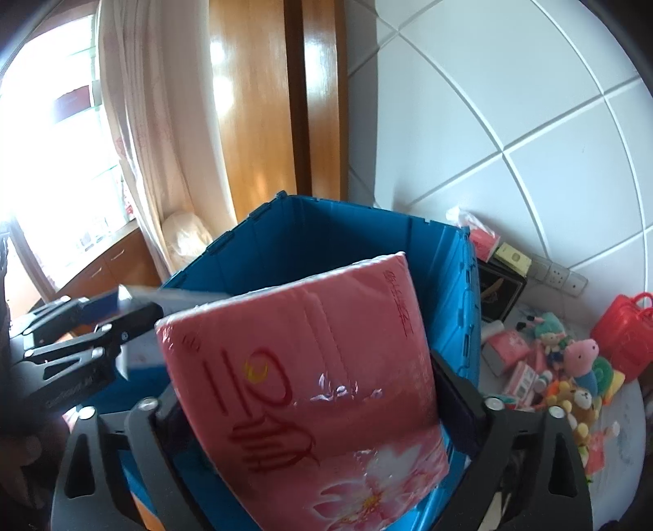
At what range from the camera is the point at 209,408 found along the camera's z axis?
6.7 cm

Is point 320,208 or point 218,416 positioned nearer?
point 218,416

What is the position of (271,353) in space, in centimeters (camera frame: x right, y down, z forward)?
(-1.5, 2.2, 7.3)

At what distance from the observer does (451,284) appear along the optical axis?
0.36 metres

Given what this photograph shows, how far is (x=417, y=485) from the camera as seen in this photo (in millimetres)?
73

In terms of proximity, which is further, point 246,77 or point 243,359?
point 246,77

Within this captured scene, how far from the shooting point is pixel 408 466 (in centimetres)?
7.5

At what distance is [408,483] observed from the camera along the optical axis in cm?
7.3

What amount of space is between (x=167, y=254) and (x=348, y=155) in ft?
3.05

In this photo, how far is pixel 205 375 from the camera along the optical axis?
0.07 metres

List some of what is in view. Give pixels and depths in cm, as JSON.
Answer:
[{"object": "pink tissue pack", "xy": [309, 375], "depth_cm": 7.4}]

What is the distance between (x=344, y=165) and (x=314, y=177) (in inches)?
3.78

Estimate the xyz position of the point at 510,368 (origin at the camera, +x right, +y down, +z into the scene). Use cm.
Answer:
(45.4, 21.4, 45.1)

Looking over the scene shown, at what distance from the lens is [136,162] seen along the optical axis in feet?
2.49

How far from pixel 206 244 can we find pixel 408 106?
1.03 m

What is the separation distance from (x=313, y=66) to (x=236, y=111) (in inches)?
10.89

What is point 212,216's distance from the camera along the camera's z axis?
48.46 inches

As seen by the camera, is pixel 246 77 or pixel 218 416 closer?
pixel 218 416
